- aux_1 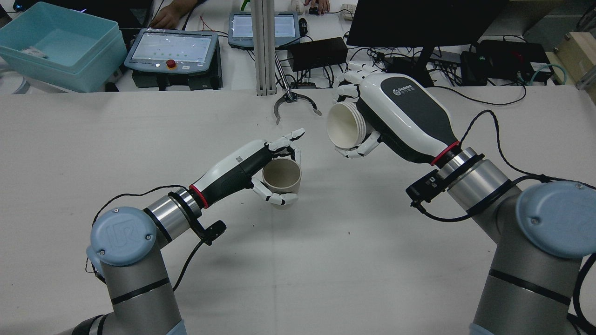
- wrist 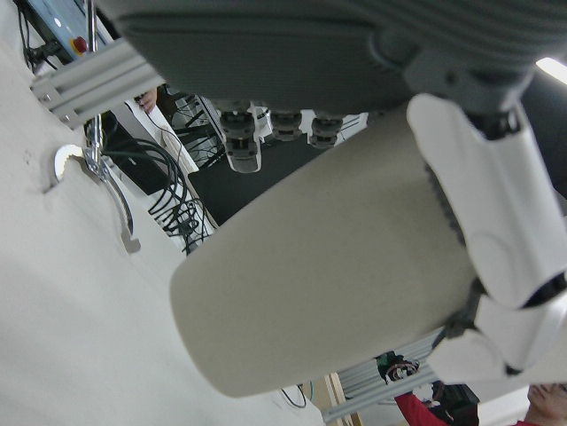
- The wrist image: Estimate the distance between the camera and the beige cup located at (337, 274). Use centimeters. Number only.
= 11.4
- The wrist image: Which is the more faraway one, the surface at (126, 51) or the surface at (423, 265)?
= surface at (126, 51)
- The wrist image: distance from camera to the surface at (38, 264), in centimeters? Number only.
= 38.1
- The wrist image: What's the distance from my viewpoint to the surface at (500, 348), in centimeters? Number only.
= 9.3
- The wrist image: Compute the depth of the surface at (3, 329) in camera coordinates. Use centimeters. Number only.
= 31.8
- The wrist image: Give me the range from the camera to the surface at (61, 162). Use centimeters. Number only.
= 47.0
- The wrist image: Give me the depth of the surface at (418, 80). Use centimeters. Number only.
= 7.4
